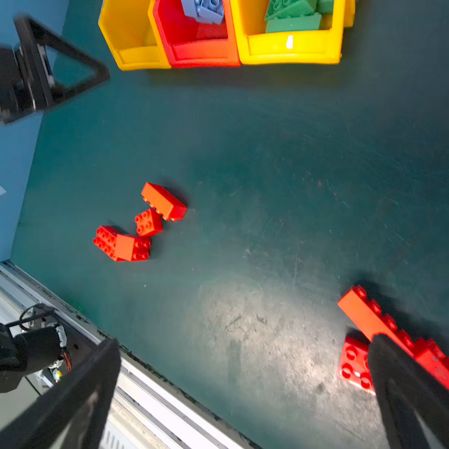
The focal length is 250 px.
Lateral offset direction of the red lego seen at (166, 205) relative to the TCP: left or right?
left
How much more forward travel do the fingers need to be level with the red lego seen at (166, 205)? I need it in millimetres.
249
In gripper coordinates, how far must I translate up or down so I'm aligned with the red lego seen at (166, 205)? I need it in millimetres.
down: 61
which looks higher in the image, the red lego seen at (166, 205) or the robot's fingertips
the red lego seen at (166, 205)
